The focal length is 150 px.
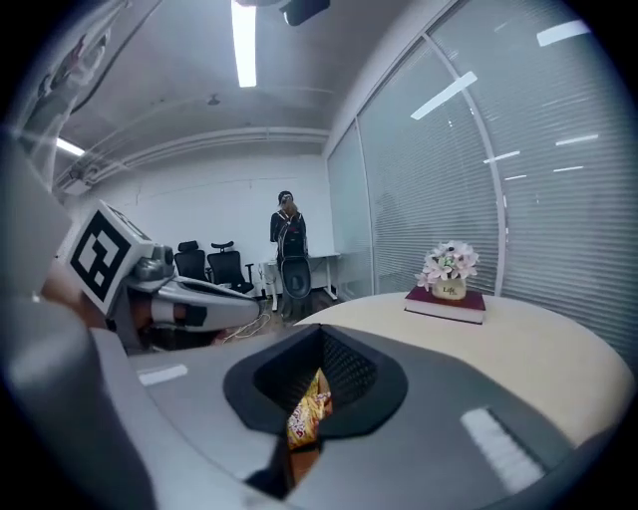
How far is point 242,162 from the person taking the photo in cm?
225.2

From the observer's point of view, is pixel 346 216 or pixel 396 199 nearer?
pixel 396 199

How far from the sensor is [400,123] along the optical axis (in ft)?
2.72

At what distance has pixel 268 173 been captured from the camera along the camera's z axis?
2343 millimetres

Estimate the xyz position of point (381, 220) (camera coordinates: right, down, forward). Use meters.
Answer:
(0.518, -0.279, 1.266)

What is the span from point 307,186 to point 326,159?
22.70 inches

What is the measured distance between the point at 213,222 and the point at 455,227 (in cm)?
298.0

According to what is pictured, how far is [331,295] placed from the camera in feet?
7.75

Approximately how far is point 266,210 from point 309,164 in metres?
1.11

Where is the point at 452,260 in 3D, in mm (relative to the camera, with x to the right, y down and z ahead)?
(395, 25, 377)

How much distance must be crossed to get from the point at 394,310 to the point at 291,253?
1258 mm

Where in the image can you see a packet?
(308, 410)

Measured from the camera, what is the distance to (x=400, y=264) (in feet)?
3.59

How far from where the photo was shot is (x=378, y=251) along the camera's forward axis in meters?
1.37

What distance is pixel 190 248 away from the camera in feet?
6.60

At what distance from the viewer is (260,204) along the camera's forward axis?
7.657ft

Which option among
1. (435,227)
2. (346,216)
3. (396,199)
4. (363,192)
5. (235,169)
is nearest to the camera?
(435,227)

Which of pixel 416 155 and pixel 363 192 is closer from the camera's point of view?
pixel 416 155
